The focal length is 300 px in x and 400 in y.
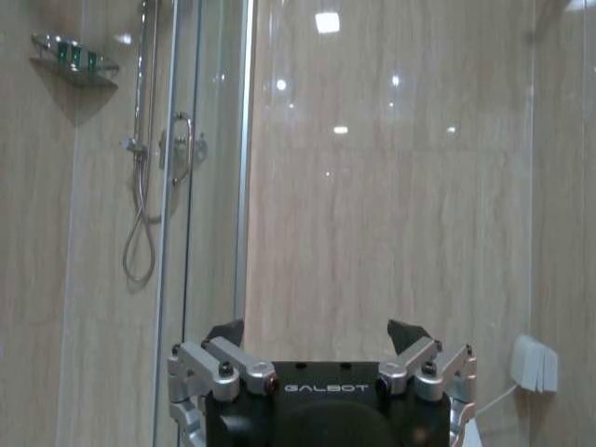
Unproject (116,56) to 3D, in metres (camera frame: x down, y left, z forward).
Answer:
(-0.604, 0.875, 1.419)

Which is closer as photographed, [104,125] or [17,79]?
[17,79]

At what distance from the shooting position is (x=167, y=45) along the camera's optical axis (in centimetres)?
132.2

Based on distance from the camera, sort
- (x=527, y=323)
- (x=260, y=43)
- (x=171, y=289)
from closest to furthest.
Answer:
(x=171, y=289)
(x=527, y=323)
(x=260, y=43)

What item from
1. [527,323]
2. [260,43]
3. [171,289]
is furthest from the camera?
[260,43]

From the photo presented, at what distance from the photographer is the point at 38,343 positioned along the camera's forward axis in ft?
4.229

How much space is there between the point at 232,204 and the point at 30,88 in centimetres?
90.3

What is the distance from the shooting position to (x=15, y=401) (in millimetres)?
1211

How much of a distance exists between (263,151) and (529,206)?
1032 mm

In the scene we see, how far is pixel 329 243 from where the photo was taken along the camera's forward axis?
48.12 inches

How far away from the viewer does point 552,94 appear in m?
1.014

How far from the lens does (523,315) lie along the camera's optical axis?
3.590 ft

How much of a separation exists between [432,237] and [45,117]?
1.661m

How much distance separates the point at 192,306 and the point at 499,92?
48.63 inches

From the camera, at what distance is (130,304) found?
52.81 inches

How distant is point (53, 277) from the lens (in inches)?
52.95

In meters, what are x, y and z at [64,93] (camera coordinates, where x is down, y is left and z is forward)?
(-0.458, 1.089, 1.377)

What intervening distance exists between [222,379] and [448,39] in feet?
4.442

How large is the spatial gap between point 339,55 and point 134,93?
944 mm

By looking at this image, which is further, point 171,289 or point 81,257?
point 81,257

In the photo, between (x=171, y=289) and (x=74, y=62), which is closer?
(x=171, y=289)

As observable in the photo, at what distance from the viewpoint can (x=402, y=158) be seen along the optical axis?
119.3cm

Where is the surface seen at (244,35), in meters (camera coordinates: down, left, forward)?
(-0.602, 0.243, 1.267)
